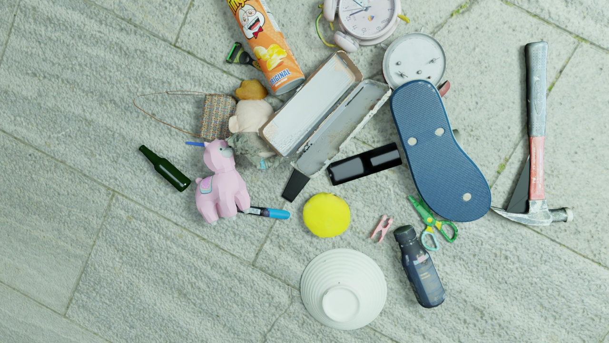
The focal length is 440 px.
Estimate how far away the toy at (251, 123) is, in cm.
81.9
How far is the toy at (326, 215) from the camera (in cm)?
85.5
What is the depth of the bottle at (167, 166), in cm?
88.9
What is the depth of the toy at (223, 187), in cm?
84.4
